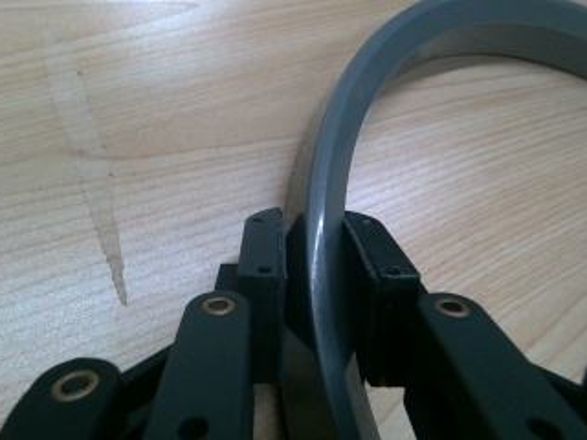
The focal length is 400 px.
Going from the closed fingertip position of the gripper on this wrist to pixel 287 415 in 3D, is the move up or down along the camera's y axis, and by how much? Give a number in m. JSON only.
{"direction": "down", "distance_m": 0.034}

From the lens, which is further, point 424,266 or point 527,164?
point 527,164

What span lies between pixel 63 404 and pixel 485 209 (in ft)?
0.461

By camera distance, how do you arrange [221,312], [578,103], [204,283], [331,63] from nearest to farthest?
[221,312] → [204,283] → [331,63] → [578,103]

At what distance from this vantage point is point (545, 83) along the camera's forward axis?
0.608 feet

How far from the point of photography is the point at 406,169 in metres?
0.144

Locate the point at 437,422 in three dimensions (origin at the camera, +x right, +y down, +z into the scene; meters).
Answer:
(0.023, 0.032, 0.064)

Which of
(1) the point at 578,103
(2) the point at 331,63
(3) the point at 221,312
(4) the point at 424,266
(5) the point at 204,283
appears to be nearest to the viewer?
(3) the point at 221,312

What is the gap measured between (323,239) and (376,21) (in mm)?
126

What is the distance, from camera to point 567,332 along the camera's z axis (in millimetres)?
135

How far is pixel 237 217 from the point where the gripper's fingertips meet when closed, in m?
0.023

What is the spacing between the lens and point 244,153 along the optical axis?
128 mm

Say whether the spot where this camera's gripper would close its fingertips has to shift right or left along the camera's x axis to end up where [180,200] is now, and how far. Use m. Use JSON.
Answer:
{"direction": "left", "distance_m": 0.037}

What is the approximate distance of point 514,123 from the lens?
0.554 feet

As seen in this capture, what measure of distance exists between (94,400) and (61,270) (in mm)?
59

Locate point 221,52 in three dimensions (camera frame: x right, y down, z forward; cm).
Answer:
(-2.6, -6.0, 14.2)

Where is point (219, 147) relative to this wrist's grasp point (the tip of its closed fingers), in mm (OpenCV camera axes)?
(-28, -31, 13)

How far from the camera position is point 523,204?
152mm

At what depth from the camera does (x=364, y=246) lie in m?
0.082

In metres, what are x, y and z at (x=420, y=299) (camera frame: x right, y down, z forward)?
(0.022, 0.014, 0.071)

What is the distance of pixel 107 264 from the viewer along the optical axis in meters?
0.103

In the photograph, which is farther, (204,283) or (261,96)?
(261,96)

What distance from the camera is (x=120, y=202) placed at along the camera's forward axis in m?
0.111

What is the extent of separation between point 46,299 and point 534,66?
21.6cm

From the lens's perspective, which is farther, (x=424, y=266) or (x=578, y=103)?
(x=578, y=103)

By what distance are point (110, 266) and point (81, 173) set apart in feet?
0.097

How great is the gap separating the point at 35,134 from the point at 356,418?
113 millimetres
